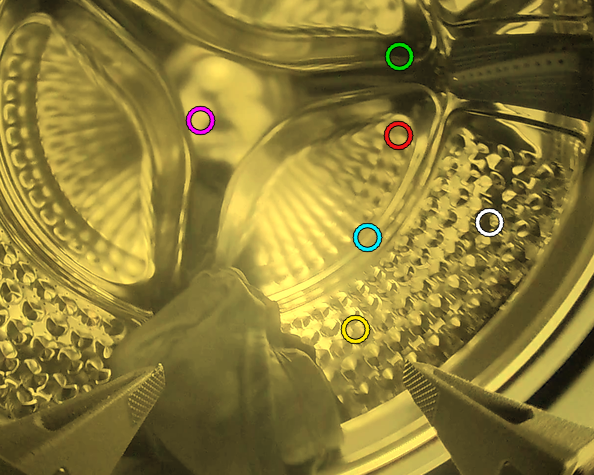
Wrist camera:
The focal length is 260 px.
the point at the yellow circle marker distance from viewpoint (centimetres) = 28.2
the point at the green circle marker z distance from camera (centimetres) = 22.5
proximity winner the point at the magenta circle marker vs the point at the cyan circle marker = point at the magenta circle marker
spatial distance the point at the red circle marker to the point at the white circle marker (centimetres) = 13.9
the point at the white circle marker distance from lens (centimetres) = 22.3
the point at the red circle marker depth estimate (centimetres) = 27.9
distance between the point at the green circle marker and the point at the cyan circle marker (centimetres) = 22.0
